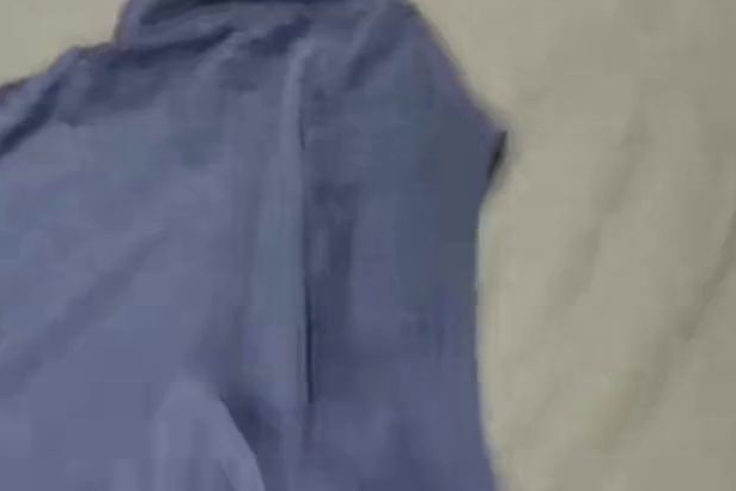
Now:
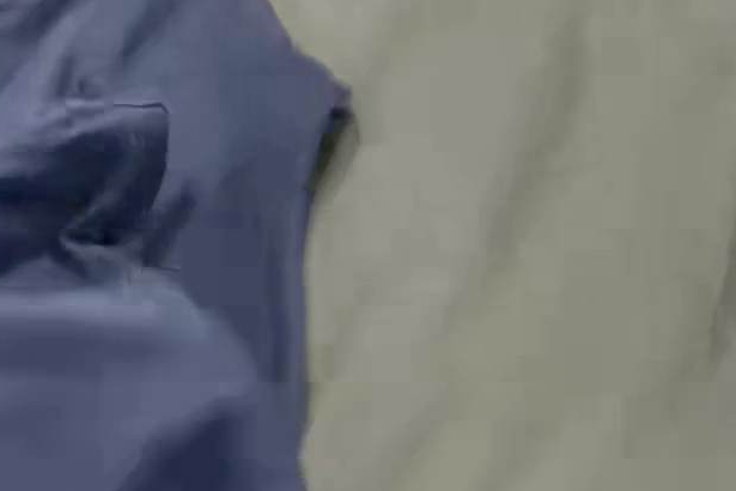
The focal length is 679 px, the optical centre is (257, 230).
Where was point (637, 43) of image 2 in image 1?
[681, 151]
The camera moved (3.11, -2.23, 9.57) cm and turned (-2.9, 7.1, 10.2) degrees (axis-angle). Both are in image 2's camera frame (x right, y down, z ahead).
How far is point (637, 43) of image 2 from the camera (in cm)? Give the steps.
Same point in image 1: (681, 151)
Lens distortion: too large to triangulate
Depth: about 14.6 cm
